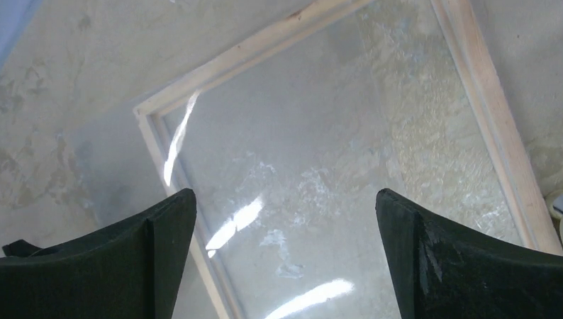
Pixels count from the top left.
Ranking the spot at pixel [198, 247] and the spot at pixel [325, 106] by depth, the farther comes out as the spot at pixel [198, 247].
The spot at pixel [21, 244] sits 331 mm from the camera.
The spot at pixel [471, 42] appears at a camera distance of 241 mm.
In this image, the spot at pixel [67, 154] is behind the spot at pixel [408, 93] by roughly 170 mm.
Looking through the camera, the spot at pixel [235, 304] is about 367 mm away.
